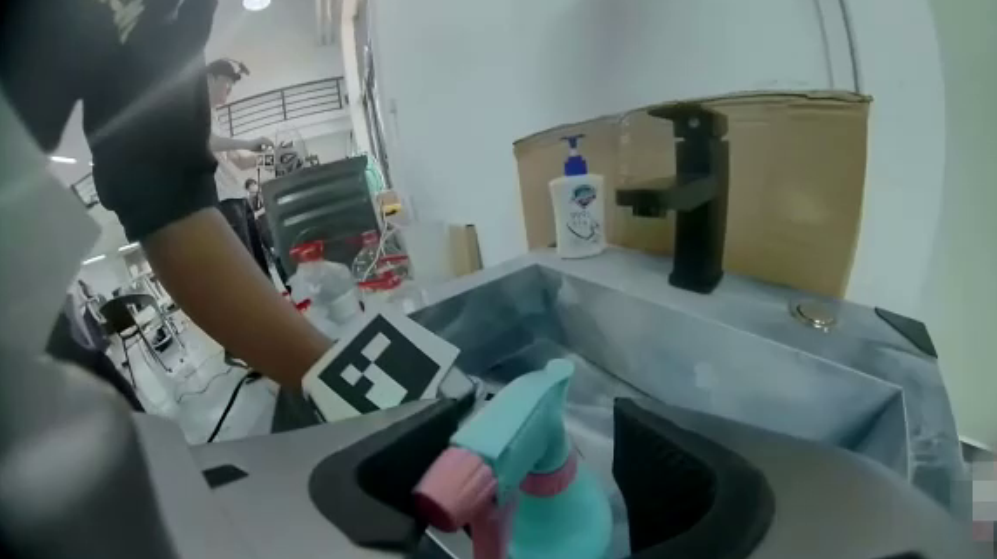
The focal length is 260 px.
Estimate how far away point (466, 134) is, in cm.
77.6
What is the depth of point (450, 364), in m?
0.164
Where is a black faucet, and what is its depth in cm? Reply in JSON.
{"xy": [698, 192], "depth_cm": 17.9}
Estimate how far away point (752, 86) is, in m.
0.213
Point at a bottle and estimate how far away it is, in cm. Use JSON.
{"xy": [577, 192], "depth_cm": 34.5}
